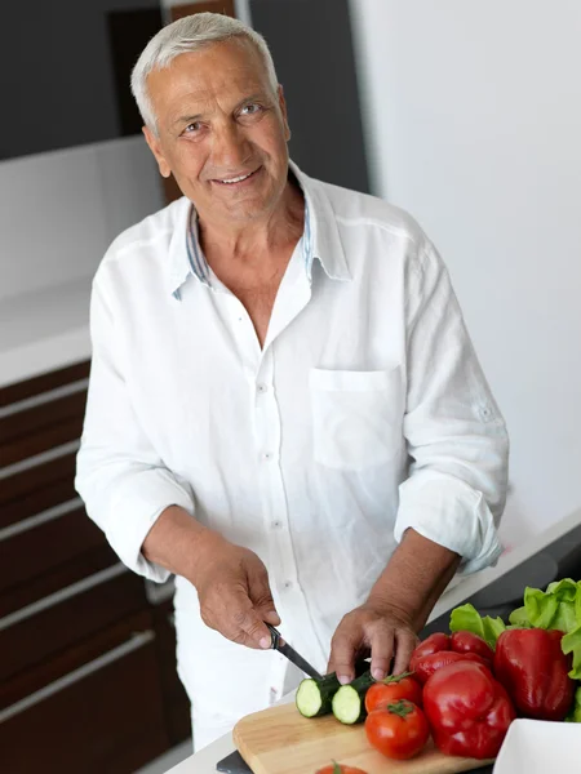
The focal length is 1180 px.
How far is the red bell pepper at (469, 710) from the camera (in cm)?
102.3
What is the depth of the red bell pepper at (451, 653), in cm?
110.8
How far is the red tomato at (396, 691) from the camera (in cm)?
106.5
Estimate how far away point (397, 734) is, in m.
1.03
